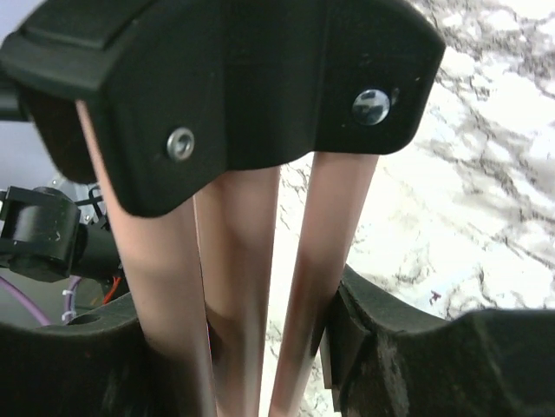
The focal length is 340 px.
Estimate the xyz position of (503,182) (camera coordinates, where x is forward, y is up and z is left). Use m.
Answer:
(0.246, 0.021, -0.163)

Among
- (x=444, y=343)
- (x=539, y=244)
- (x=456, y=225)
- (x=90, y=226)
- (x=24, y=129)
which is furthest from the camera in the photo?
(x=24, y=129)

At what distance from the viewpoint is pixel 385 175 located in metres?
0.296

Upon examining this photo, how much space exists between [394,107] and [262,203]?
3.3 centimetres

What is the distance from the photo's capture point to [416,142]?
0.291 m

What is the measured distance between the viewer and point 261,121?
61mm

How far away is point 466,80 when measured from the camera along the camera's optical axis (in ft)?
0.936

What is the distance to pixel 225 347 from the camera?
0.094 metres

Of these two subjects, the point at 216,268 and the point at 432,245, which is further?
the point at 432,245

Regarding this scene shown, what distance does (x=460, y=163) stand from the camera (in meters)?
0.267

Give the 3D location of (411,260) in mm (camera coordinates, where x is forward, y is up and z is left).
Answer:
(262, -38, -102)

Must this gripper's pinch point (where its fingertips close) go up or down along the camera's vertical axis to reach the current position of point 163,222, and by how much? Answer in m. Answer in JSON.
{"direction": "up", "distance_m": 0.017}

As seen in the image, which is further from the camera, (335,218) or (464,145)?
(464,145)

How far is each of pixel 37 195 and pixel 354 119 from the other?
37.7cm

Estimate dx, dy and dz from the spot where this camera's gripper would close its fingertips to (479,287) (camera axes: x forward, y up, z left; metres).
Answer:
(0.084, -0.034, -0.144)

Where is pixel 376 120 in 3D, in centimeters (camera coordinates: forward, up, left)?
(6.6, 1.8, -1.9)

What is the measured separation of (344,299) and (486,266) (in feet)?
0.635

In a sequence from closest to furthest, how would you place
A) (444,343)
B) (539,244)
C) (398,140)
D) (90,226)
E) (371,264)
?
(444,343) → (398,140) → (539,244) → (371,264) → (90,226)

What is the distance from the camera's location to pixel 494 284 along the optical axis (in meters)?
0.229

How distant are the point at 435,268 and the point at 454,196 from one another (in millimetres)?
58

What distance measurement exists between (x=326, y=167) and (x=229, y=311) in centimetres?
4.3

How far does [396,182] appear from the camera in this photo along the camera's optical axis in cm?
28.8

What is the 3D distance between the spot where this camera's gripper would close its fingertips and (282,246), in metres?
0.178

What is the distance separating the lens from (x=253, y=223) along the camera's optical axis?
0.076 metres

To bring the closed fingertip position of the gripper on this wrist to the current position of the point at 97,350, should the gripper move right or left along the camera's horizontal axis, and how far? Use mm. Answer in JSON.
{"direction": "left", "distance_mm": 22}

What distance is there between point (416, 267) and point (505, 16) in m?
0.227

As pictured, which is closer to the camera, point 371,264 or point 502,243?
point 502,243
